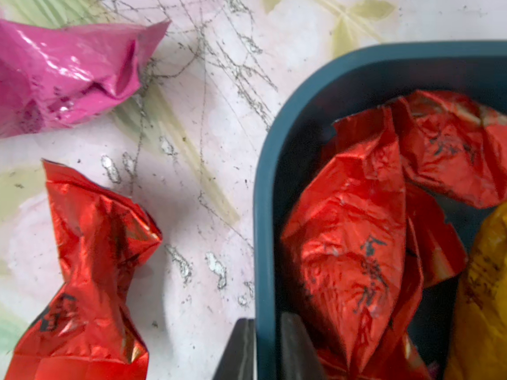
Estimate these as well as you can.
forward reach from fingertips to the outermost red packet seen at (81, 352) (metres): 0.016
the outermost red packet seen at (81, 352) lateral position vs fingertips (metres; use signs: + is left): 0.078
